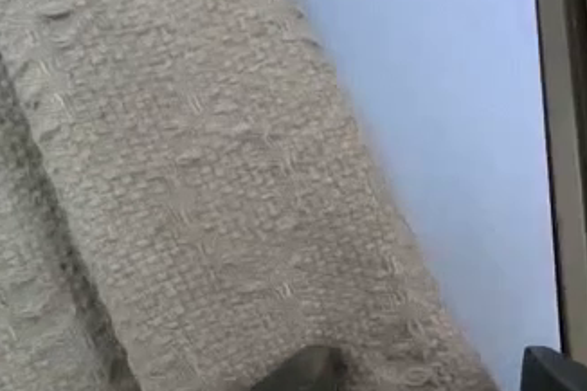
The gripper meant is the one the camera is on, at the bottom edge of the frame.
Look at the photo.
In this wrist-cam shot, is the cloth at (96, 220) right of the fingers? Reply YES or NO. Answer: NO.
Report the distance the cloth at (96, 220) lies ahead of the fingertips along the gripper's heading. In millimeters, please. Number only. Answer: 6
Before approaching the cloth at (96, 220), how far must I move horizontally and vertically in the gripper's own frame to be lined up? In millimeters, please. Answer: left by 60, then up by 28
